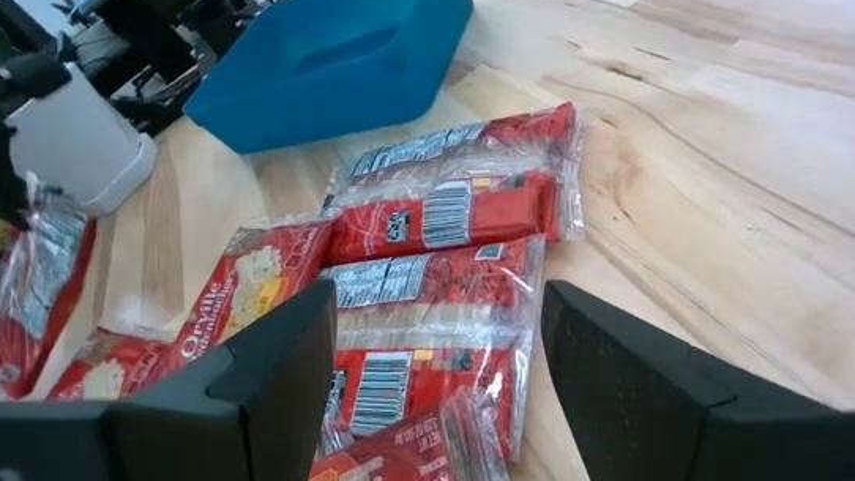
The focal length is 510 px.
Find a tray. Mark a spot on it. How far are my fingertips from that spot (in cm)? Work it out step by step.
Where the fingertips would meet: at (440, 303), depth ≈ 10.9 cm
Tray: at (341, 48), depth ≈ 56.7 cm
Ahead = object depth − fingertip depth = 56.7 − 10.9 = 45.8 cm
Right of the fingertips ≈ -6.6 cm
Down from the fingertips ≈ -20.6 cm
Straight-line distance = √(ahead² + right² + down²) = √(45.8² + (-6.6)² + (-20.6)²) = 50.7 cm
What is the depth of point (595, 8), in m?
0.381
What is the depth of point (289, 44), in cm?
59.5
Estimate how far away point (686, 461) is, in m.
0.061
